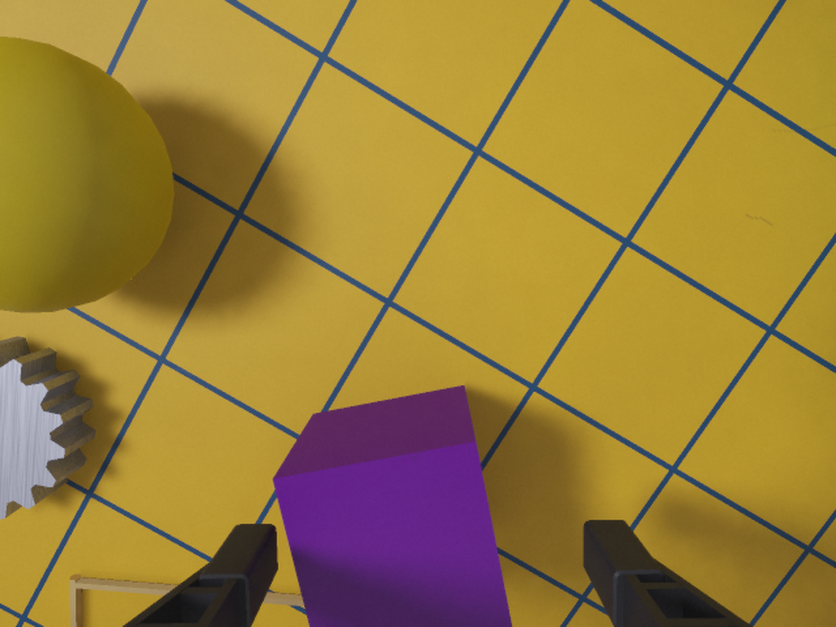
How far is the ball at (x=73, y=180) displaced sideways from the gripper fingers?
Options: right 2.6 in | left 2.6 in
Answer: left 2.6 in
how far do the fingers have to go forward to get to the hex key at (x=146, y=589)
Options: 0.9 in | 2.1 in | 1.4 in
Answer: 1.4 in
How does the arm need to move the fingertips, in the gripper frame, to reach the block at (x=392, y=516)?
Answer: Left 0.3 in, up 0.4 in, back 0.3 in.
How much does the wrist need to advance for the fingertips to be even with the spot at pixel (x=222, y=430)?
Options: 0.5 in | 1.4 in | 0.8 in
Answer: 1.4 in
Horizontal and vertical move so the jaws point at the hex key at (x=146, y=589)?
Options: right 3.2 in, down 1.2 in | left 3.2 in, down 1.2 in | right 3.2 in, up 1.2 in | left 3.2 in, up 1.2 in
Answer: left 3.2 in, down 1.2 in
